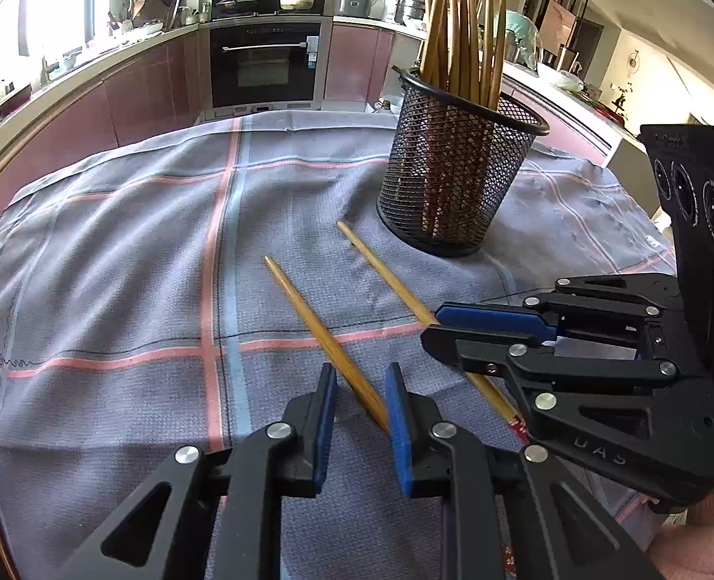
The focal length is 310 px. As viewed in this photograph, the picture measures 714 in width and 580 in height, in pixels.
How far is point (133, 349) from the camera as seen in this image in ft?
0.378

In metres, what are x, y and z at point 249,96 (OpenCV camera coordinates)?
(-0.798, -1.441, 1.825)

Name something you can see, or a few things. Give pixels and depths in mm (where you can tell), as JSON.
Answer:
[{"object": "grey cloth", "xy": [133, 273], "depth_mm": 138}, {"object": "black mesh holder", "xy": [455, 183]}]

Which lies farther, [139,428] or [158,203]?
[158,203]

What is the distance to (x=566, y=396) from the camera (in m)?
0.075

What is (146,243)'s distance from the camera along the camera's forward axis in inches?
5.94

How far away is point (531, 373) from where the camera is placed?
9.1cm

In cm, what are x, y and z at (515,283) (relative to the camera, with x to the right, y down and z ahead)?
(10.3, -0.4, 17.9)

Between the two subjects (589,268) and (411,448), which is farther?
(589,268)

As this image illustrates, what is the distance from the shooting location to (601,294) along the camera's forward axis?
0.370ft

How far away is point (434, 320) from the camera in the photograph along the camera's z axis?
0.497 feet

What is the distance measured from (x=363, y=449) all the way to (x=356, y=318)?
63mm

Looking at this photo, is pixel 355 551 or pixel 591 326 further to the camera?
pixel 591 326

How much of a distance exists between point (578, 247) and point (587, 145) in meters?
0.609

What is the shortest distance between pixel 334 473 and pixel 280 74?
7.827ft

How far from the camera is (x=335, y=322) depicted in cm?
14.5

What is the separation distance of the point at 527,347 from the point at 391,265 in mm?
92

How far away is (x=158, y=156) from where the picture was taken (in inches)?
8.16
